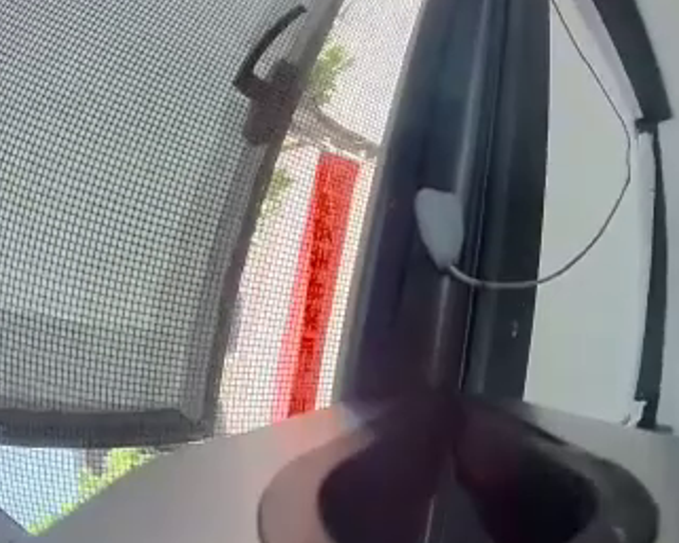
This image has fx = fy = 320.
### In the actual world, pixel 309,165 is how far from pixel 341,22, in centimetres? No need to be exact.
Around 24 centimetres, point to point.

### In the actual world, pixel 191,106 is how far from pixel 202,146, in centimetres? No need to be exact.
Around 5 centimetres, point to point.

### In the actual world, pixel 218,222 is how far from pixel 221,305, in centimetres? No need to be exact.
Around 10 centimetres, point to point.

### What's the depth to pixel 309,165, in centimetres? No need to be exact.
Roughly 40 centimetres from the viewpoint.

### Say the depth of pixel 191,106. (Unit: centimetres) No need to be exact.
I'd say 35 centimetres.

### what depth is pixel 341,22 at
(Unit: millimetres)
Roughly 405 millimetres from the viewpoint.

